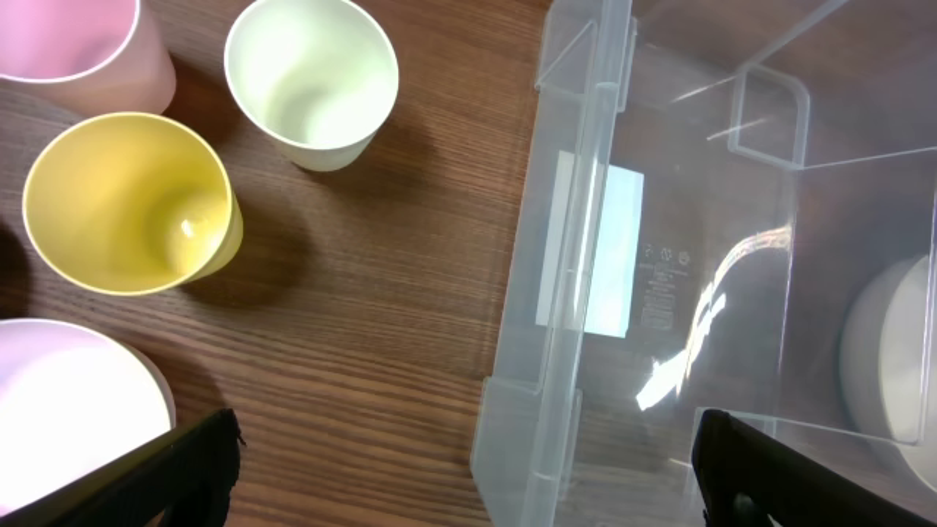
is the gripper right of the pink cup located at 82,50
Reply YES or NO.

YES

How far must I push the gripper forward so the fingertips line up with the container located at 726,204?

Approximately 28.6 cm

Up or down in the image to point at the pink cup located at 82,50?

Up

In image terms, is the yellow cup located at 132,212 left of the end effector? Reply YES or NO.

YES

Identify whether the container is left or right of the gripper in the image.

Right

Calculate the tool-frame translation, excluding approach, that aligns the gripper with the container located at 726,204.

Right 20.3 cm / down 4.9 cm

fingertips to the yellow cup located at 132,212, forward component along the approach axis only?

Approximately 16.8 cm

